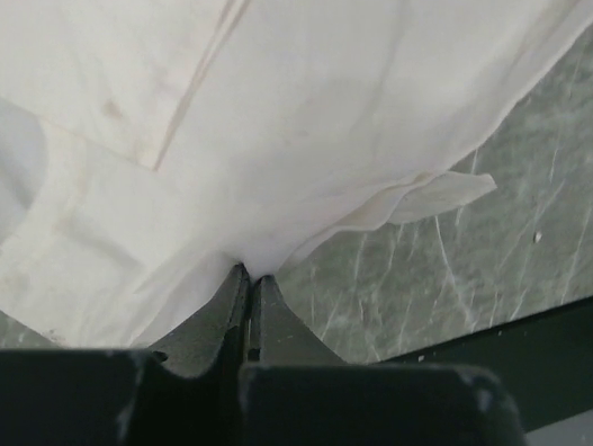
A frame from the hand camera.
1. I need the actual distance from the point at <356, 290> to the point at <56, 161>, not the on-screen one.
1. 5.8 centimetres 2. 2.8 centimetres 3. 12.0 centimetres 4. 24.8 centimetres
4.
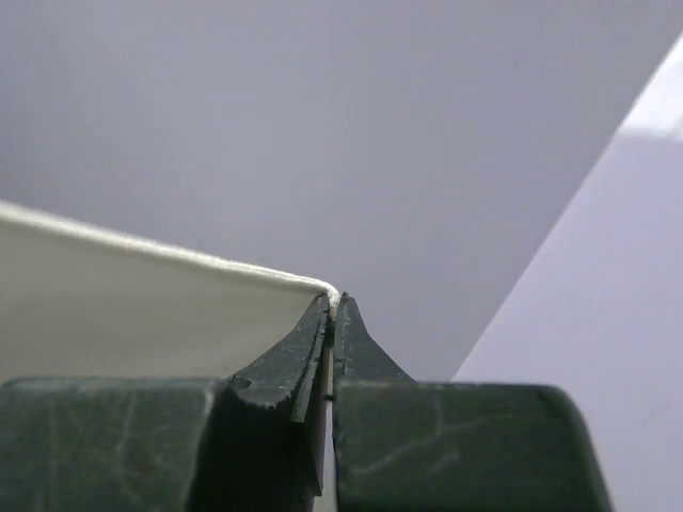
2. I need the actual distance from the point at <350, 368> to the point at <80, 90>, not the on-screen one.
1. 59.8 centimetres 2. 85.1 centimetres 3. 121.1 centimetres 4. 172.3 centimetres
2.
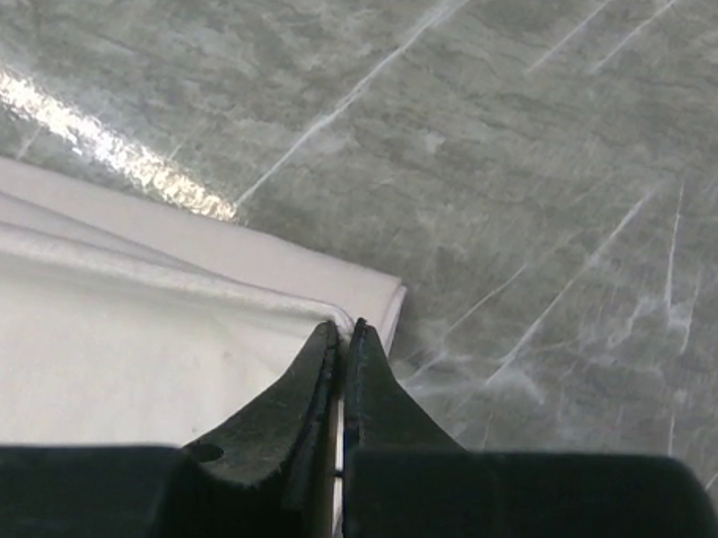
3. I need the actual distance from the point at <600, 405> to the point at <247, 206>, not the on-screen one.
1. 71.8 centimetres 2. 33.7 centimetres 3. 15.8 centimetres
3.
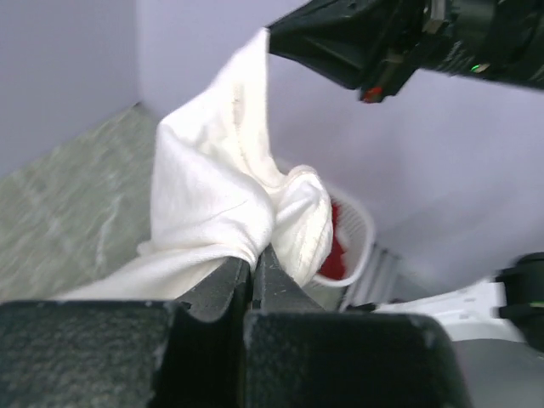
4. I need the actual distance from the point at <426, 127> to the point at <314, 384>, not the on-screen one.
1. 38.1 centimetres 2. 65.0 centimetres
2.
